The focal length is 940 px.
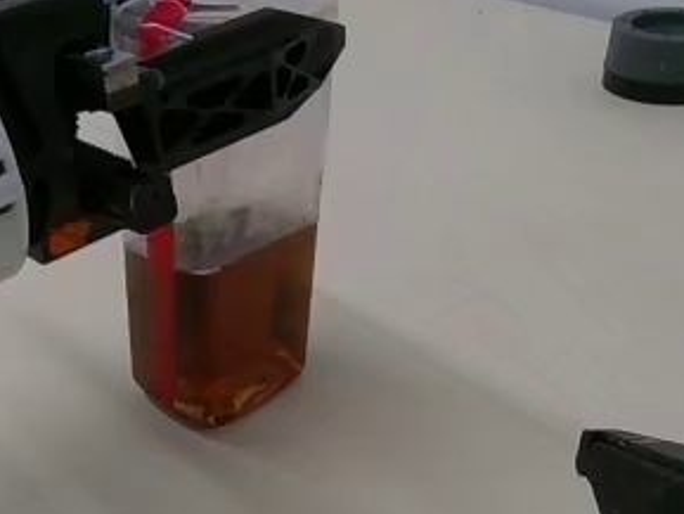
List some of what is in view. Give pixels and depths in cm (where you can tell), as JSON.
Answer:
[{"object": "bottle", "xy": [226, 164]}, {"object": "drink", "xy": [226, 316], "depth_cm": 28.4}]

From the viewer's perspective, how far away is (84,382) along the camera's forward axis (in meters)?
0.328

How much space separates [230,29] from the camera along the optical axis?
0.737ft

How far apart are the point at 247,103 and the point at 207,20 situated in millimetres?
22

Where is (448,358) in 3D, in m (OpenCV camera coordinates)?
(0.037, 0.037, 0.347)

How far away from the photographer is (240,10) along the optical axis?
0.771ft

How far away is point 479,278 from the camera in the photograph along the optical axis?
39.5 centimetres

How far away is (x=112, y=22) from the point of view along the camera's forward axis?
0.222 meters

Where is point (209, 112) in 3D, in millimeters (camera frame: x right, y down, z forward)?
(-31, -33, 218)

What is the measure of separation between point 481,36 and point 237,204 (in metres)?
0.440

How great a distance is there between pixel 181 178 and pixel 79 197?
0.033 metres

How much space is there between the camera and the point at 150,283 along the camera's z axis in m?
0.278

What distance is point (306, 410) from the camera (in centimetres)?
31.9

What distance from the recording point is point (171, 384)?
0.294 metres

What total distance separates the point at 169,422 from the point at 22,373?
0.064 metres
